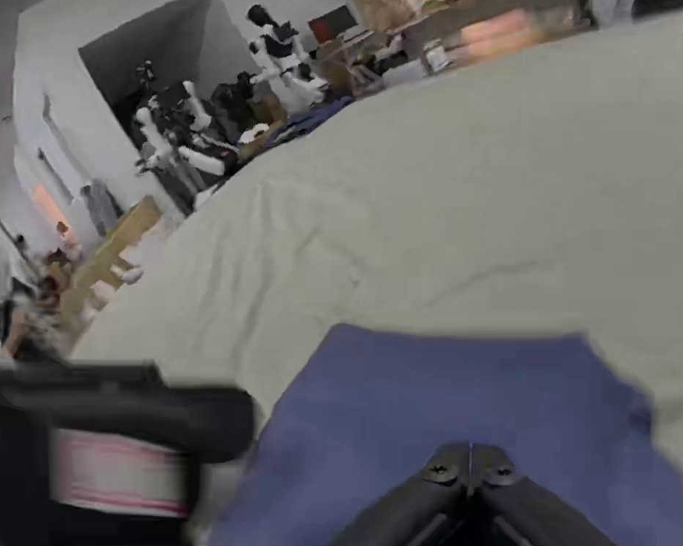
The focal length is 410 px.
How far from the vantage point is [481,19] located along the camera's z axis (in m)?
1.355

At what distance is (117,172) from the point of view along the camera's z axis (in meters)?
3.896

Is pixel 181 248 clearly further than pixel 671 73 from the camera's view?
Yes

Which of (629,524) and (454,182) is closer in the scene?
(629,524)

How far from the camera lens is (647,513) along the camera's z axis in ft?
0.365

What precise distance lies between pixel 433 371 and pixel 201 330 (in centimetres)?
36.5

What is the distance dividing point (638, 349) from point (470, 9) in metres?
1.579

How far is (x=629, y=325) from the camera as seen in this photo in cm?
18.2

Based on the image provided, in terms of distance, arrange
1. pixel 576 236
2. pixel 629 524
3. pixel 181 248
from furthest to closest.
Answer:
1. pixel 181 248
2. pixel 576 236
3. pixel 629 524

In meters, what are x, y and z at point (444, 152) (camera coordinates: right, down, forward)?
(0.130, -0.159, 0.515)

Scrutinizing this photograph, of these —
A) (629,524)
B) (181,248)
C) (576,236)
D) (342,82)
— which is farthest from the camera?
(342,82)

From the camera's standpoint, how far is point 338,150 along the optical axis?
83.8cm

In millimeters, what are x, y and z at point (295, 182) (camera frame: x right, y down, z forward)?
(-93, -173, 799)

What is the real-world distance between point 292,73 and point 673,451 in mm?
4257

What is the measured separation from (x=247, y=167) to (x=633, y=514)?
1.332m

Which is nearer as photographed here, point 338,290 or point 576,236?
point 576,236

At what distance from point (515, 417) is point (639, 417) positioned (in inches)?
2.33

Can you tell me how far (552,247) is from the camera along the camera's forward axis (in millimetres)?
265

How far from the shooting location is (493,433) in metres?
0.172

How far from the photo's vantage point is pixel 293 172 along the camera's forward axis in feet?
2.876

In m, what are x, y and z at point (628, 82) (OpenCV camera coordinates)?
(0.353, -0.253, 0.404)

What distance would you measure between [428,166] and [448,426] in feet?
1.256

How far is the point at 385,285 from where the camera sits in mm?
350
